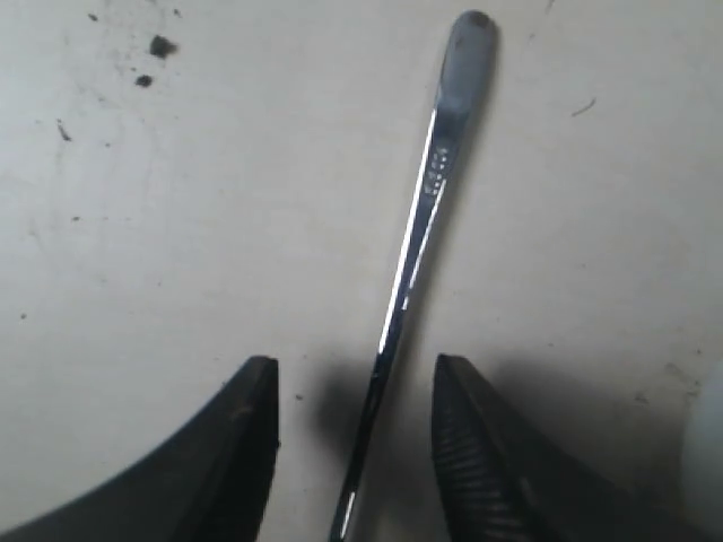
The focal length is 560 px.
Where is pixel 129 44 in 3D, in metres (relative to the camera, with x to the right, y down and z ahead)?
(-0.058, -0.051, 0.141)

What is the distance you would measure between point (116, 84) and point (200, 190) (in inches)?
1.33

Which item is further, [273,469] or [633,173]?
[633,173]

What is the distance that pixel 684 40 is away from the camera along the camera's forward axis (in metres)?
0.138

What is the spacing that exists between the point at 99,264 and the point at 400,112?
8.5cm

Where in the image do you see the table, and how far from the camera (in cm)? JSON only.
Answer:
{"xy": [171, 226], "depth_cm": 14.2}

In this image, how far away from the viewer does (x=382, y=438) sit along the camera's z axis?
0.141 m

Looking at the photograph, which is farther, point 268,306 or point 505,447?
point 268,306

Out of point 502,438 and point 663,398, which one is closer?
point 502,438

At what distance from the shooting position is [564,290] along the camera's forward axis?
0.139m

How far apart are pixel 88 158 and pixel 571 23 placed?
0.125 meters

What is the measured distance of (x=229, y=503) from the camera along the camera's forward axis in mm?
79

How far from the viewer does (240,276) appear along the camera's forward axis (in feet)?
0.465

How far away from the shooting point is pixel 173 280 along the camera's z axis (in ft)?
0.467

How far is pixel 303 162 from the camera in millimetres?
141

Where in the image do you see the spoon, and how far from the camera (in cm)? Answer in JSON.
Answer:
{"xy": [424, 220], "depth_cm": 14.0}

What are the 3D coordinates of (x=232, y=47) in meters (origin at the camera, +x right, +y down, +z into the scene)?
(-0.032, -0.050, 0.141)

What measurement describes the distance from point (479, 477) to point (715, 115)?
0.110 meters

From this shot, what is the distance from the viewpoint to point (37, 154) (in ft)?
0.468
